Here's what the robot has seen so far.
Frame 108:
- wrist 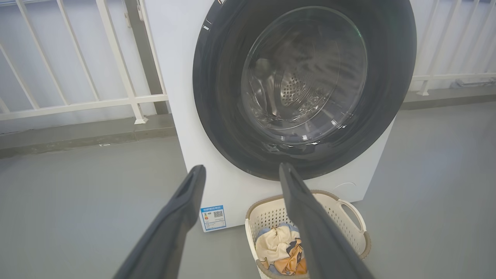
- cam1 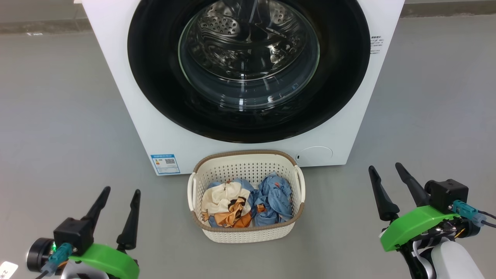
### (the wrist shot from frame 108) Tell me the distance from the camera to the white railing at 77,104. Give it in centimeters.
103.5

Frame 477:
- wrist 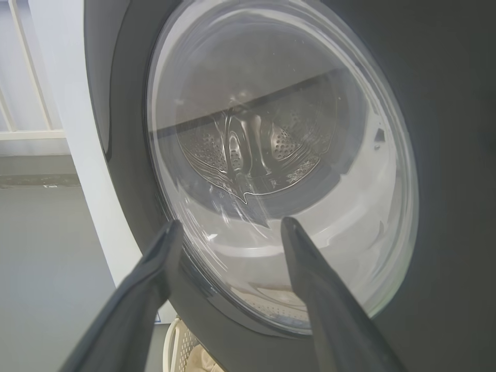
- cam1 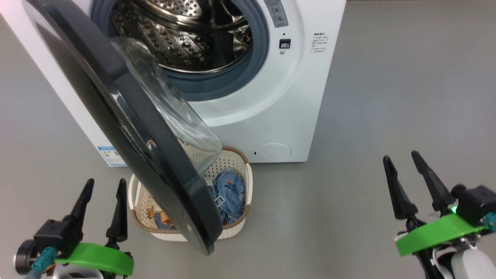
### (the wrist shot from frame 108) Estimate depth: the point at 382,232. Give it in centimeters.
58.9

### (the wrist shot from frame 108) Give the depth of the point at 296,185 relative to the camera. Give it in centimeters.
9.0

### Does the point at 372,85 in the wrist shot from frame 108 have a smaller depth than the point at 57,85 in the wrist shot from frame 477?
no

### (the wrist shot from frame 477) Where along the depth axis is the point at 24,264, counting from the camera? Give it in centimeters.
72.2

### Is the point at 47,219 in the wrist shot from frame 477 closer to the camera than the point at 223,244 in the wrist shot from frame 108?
no

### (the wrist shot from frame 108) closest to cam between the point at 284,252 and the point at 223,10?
point at 223,10

